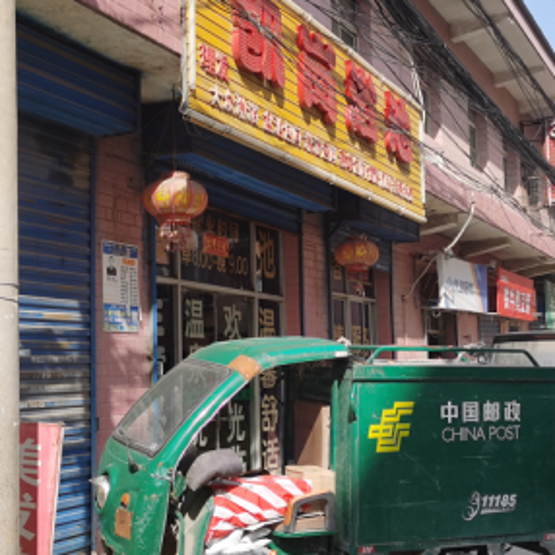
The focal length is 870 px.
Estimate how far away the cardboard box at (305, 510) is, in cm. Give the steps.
Opposite edges: (284, 532), (331, 494)
Actual span ≈ 36.3 cm
Span in pixels = √((331 - 284)² + (532 - 494)²) = 60 px
Depth = focal length × actual span / span in pixels = 870 × 36.3 / 60 = 526.3 cm
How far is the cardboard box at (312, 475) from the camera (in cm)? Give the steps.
Opposite edges: (284, 473), (335, 474)
Actual span ≈ 32.6 cm
Span in pixels = √((335 - 284)² + (474 - 473)²) = 51 px
Depth = focal length × actual span / span in pixels = 870 × 32.6 / 51 = 556.1 cm
